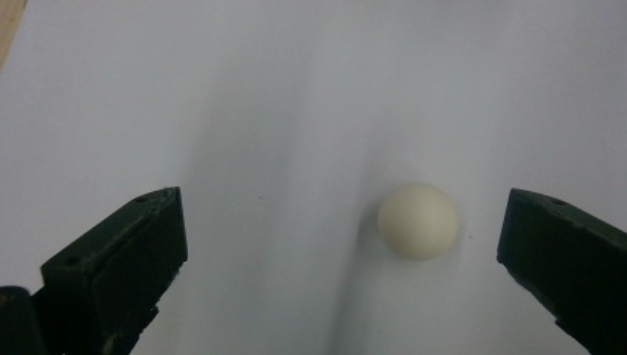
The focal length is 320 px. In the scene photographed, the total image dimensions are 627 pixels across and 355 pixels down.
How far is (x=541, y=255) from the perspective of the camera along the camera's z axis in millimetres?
67

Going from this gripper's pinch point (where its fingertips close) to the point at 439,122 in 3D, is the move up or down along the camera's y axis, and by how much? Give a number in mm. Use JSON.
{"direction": "up", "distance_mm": 43}

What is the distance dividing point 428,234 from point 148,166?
0.197 metres

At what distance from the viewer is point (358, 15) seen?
0.226 metres

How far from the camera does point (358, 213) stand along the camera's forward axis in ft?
0.661

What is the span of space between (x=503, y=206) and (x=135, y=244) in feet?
0.628

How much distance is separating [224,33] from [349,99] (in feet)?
0.371

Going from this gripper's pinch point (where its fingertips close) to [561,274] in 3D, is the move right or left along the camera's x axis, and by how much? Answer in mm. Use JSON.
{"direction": "right", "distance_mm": 40}

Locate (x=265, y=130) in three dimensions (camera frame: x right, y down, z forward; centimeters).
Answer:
(-3.3, -3.3, 22.3)

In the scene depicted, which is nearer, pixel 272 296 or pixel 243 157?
pixel 272 296

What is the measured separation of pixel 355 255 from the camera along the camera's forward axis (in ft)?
0.647

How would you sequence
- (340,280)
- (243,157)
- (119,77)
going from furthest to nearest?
(119,77), (243,157), (340,280)

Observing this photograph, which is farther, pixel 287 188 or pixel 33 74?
pixel 33 74

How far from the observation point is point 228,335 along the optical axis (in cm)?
20.2

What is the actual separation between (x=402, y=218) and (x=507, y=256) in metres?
0.085

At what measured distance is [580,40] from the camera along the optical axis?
0.643 feet

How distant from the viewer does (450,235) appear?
163 mm

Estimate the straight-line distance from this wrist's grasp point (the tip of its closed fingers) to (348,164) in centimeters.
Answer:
9.7

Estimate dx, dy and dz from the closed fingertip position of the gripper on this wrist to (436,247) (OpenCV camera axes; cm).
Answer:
(5.2, 2.7, 4.6)

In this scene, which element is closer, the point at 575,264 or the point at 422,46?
the point at 575,264

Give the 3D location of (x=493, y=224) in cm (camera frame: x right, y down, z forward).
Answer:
(10.5, 2.7, 18.6)

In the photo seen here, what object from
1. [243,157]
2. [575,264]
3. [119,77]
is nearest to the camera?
[575,264]

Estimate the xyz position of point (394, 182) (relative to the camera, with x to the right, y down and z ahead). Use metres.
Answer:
(0.050, 0.003, 0.201)

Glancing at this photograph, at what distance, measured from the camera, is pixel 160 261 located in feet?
0.246

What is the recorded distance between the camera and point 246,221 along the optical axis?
0.213 m

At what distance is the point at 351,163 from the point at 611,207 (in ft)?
0.483

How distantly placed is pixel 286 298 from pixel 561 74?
218 millimetres
